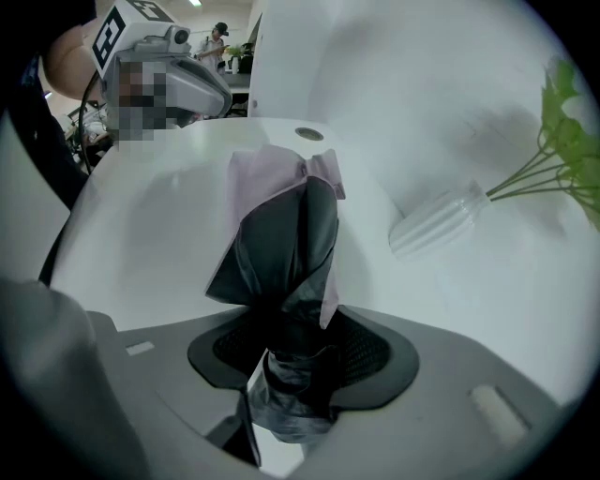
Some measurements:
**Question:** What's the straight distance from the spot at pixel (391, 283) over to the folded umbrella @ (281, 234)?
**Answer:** Around 0.145 metres.

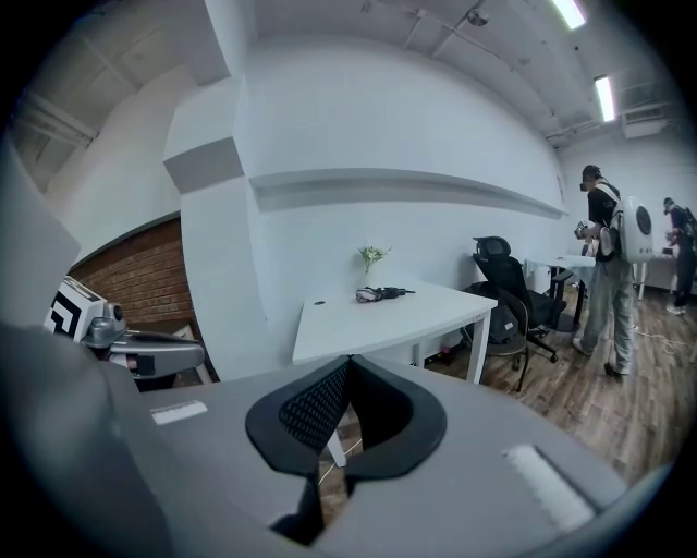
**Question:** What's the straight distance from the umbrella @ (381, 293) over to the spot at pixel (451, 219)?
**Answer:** Around 0.903 metres.

